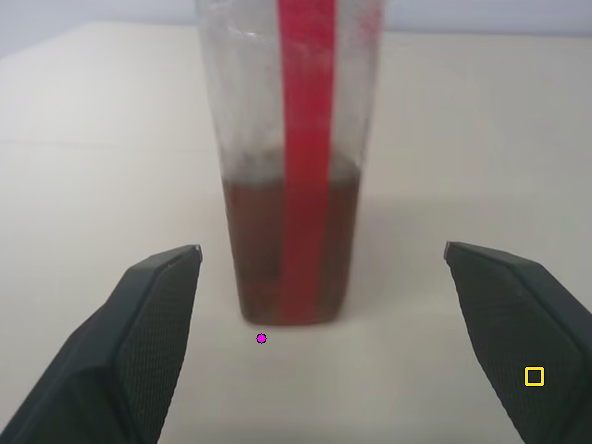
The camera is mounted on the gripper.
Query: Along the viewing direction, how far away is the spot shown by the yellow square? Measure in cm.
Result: 6.7 cm.
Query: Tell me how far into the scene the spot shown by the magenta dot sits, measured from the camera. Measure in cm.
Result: 13.8 cm.
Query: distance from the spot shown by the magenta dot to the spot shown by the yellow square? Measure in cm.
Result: roughly 9.3 cm
